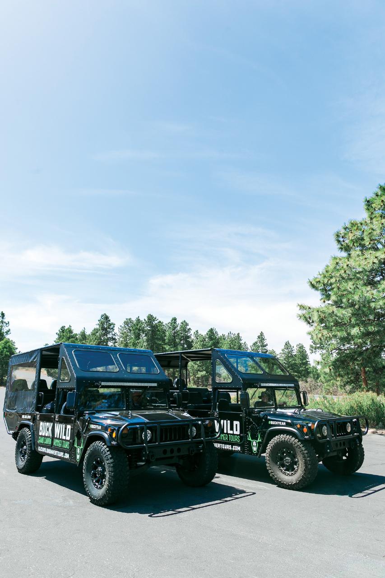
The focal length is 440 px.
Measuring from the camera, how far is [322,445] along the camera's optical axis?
7348mm

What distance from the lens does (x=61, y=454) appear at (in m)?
7.26

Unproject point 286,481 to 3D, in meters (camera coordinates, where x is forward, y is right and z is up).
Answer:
(7.31, 1.56, -3.18)

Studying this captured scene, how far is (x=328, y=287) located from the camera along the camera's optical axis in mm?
19891

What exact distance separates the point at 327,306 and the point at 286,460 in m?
12.2

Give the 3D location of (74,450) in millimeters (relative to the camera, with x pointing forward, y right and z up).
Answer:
(6961, -1855, -2548)

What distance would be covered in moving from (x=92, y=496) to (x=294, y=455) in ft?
10.8

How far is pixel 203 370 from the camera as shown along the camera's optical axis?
79.4ft

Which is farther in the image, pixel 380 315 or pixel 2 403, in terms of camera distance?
pixel 2 403

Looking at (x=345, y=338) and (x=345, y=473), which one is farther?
(x=345, y=338)

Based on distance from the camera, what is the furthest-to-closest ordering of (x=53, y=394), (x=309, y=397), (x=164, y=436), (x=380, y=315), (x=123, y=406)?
(x=309, y=397), (x=380, y=315), (x=53, y=394), (x=123, y=406), (x=164, y=436)

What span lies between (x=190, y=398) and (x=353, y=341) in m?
10.7

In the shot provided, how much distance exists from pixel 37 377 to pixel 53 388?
1.39 ft

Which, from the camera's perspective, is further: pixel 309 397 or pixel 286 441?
pixel 309 397

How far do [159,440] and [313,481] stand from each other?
287 centimetres

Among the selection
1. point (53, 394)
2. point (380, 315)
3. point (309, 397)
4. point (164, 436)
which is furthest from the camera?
point (309, 397)

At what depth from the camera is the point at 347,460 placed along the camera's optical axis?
27.2ft

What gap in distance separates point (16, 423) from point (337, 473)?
21.7 ft

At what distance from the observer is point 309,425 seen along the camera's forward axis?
7.25m

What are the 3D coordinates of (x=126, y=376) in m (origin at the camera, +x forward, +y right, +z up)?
(7.96, -1.19, -1.58)

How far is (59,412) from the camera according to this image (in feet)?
25.6

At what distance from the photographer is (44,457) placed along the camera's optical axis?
34.4 ft

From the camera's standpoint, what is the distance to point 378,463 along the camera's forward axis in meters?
9.93
